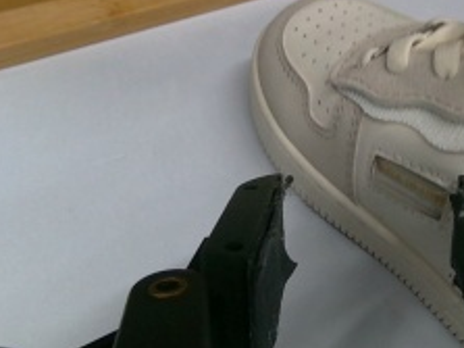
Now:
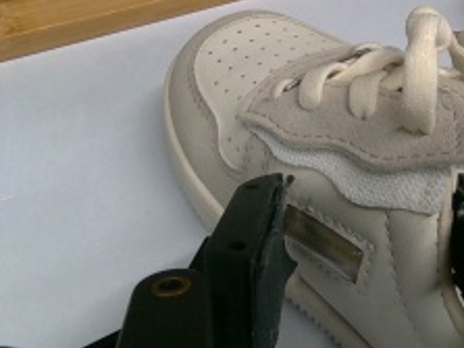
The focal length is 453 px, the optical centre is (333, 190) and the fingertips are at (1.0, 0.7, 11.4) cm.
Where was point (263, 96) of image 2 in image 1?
[350, 64]
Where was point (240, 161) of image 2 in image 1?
[330, 120]
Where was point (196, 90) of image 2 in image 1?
[286, 61]
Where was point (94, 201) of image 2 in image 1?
[189, 161]
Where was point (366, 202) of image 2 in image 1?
[451, 148]
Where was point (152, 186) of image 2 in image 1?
[239, 149]
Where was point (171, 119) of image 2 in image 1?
[261, 88]
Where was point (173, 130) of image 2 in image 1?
[263, 97]
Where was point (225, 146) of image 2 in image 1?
[316, 109]
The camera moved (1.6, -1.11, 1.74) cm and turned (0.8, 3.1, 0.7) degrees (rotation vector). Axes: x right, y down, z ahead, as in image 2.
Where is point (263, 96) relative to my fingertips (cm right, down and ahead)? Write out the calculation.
In image 1: (350, 64)
Lens distortion: small
Corrected for the turn = (350, 64) rotated by (-0.8, -3.1, -0.7) degrees = (324, 71)
Shift in x = 324 - 263 = 61 px
Pixels from centre = 324 - 333 = -9 px
Depth = (focal length * move right - pixels from centre * move ahead) / shift = (453 * 1.6 - (-9) * 1.74) / 61 = (724.8 - (-15.66)) / 61 = 740.46 / 61 = 12.1 cm
Right of the camera = (x - centre x) * depth / focal length = (263 - 333) * 12.1 / 453 = -1.9 cm
Down from the camera = (y - centre y) * depth / focal length = (96 - 190) * 12.1 / 453 = -2.5 cm
Offset = (right, down, depth) - fingertips = (-1.9, -2.5, 12.1) - (1.0, 0.7, 11.4) = (-2.9, -3.2, 0.7) cm
If I closed now, would that point be between the fingertips? no
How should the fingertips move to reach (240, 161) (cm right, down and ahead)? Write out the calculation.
In image 1: (330, 120)
Lens distortion: small
Corrected for the turn = (330, 120) rotated by (-0.8, -3.1, -0.7) degrees = (305, 127)
Shift in x = 305 - 240 = 65 px
Pixels from centre = 305 - 333 = -28 px
Depth = (focal length * move right - pixels from centre * move ahead) / shift = (453 * 1.6 - (-28) * 1.74) / 65 = (724.8 - (-48.72)) / 65 = 773.52 / 65 = 11.9 cm
Right of the camera = (x - centre x) * depth / focal length = (240 - 333) * 11.9 / 453 = -2.4 cm
Down from the camera = (y - centre y) * depth / focal length = (161 - 190) * 11.9 / 453 = -0.8 cm
Offset = (right, down, depth) - fingertips = (-2.4, -0.8, 11.9) - (1.0, 0.7, 11.4) = (-3.4, -1.5, 0.5) cm
If I closed now, would that point be between the fingertips? maybe
